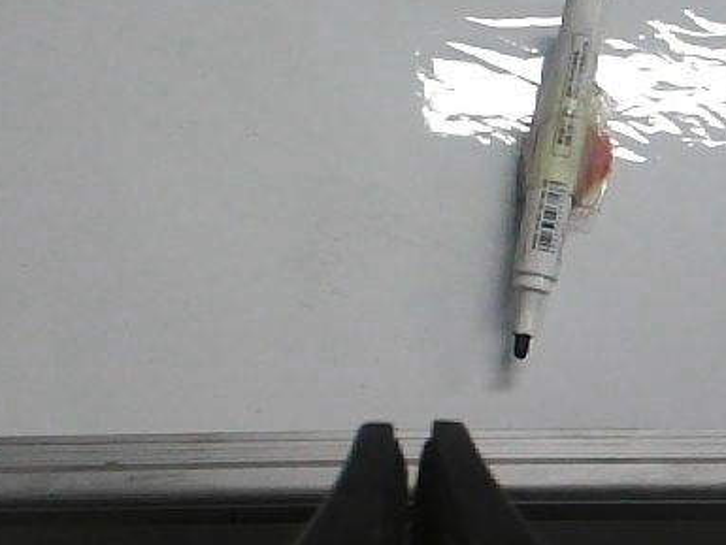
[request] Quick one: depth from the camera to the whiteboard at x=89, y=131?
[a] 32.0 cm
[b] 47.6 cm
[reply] a
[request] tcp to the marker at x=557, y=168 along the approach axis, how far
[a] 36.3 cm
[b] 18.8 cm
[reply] b
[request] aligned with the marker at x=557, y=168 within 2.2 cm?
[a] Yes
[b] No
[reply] b
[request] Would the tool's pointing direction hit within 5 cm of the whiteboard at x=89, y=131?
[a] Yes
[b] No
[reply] b
